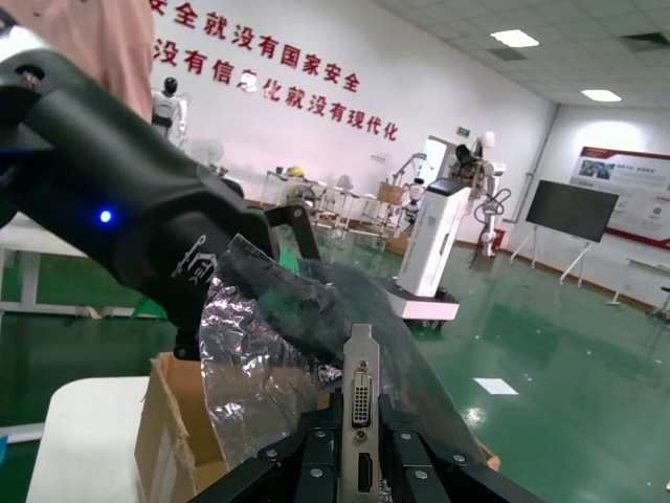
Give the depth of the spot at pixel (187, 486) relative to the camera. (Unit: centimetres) The depth is 31.9 cm.
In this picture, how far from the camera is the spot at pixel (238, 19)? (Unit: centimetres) The spot at pixel (238, 19) sits about 581.0 cm away.
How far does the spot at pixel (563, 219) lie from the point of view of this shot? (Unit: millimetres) Depth: 7360 mm.
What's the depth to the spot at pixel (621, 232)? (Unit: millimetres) Roughly 6882 mm from the viewpoint.
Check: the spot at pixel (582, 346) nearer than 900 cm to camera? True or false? True.
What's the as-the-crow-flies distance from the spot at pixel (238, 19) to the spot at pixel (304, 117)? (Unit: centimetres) The distance is about 163.5 cm.
